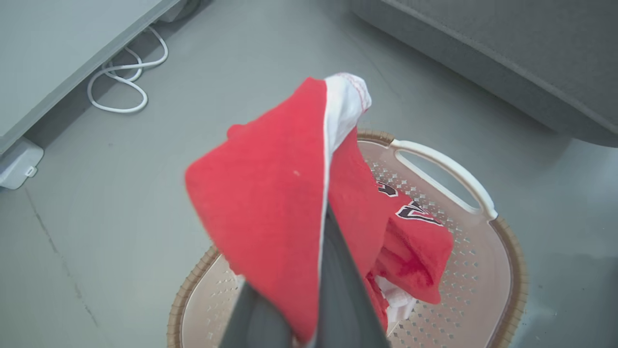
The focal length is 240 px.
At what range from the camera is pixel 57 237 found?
0.386 metres

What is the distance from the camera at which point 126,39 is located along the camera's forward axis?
437 mm

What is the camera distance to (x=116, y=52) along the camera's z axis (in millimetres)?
438

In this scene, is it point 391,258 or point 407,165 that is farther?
point 407,165

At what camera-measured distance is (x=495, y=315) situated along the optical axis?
0.195 metres

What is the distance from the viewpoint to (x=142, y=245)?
37.6 centimetres

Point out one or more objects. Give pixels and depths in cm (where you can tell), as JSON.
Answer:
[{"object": "white band", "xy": [341, 109]}, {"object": "basket", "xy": [517, 270], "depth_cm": 19.6}]

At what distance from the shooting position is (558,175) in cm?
36.5

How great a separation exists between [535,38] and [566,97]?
3.47 inches

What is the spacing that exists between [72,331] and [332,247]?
521 millimetres

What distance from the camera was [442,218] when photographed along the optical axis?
0.259 m

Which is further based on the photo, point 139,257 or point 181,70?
point 181,70

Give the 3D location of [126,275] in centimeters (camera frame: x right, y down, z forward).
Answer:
(-29.0, 17.4, 36.2)

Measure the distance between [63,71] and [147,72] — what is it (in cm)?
13.7

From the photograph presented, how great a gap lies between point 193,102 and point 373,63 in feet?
1.187

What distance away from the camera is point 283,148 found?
7.3 cm

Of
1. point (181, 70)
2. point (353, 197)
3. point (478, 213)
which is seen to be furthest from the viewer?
point (181, 70)

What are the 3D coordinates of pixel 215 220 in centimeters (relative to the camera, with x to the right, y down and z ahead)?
(-2.7, 1.6, 6.8)
